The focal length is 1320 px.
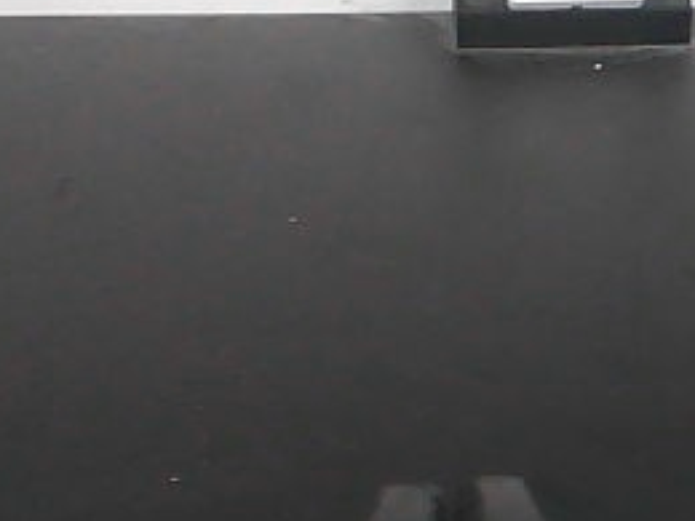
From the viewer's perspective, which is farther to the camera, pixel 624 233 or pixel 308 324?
pixel 624 233

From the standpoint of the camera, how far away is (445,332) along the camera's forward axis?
0.488m

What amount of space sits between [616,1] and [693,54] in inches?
2.25

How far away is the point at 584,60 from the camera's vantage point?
2.554 ft

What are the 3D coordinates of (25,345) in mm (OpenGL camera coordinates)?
(-116, -31, -491)

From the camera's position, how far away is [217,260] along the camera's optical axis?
55.1cm

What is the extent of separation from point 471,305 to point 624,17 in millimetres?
351

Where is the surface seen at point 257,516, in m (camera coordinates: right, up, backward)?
(-0.026, -0.075, -0.392)

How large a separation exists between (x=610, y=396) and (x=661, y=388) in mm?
18

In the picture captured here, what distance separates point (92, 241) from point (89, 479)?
0.179 meters

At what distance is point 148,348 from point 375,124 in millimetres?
248

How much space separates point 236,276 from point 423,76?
0.266 m

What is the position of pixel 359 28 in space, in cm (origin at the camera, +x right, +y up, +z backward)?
(0.8, 15.0, -85.1)

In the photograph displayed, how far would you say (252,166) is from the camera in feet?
2.116

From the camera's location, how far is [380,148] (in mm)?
662

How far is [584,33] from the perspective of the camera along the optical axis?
79.7 centimetres

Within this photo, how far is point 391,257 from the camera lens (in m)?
0.547

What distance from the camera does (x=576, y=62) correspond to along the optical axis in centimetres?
77.4

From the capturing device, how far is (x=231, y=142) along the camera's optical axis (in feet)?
2.220
